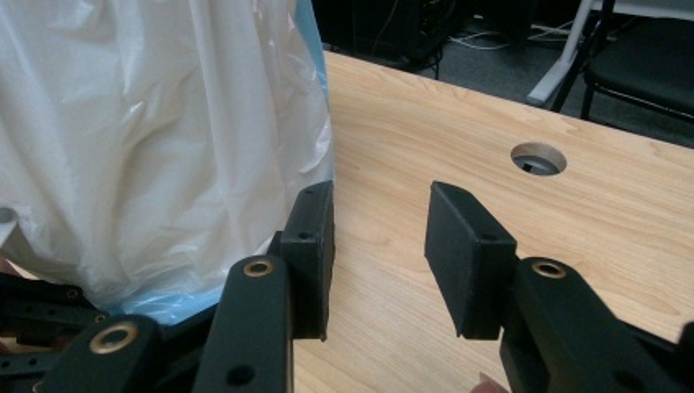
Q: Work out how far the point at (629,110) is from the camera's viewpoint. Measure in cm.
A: 127.7 cm.
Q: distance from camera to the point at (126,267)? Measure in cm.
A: 19.0 cm.
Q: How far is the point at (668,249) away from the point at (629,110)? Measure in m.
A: 1.327 m.
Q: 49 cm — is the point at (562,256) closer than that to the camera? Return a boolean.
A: True
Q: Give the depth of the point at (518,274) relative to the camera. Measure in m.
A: 0.069 m.
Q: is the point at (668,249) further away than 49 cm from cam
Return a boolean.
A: False
